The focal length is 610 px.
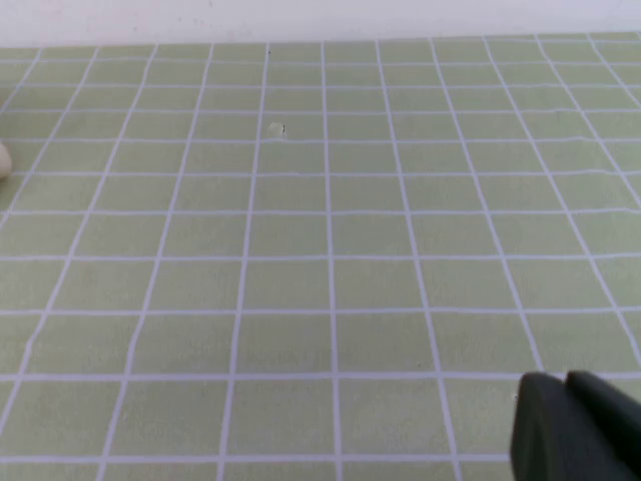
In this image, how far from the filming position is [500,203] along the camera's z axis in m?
0.395

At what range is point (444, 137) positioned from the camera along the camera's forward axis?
0.450 metres

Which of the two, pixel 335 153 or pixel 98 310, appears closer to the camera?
pixel 98 310

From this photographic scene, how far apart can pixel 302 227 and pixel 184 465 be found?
16.2 cm

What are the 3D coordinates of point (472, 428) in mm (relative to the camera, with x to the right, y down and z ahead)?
(70, 79, 277)

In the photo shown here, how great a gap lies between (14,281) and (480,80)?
38.5cm

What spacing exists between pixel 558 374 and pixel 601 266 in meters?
0.090

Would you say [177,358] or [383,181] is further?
[383,181]

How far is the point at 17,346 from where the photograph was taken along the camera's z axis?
0.305m

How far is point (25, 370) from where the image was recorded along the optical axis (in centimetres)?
29.4

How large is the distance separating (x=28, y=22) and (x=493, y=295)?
0.462 metres

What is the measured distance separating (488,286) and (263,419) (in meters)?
0.148

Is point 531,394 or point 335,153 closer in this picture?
point 531,394

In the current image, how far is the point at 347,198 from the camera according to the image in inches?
15.60

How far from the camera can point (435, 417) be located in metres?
0.281

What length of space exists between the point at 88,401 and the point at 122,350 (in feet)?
0.100

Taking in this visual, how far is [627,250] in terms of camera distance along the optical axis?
367mm

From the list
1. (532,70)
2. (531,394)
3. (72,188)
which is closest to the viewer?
(531,394)

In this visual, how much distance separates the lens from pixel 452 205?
393 millimetres

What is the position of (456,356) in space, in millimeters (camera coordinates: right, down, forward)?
(69, 52, 307)

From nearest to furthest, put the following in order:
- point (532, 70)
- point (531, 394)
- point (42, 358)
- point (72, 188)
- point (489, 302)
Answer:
point (531, 394)
point (42, 358)
point (489, 302)
point (72, 188)
point (532, 70)

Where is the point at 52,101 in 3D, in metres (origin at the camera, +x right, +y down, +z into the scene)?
(-0.206, -0.118, 0.475)

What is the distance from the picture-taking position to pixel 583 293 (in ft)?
1.115
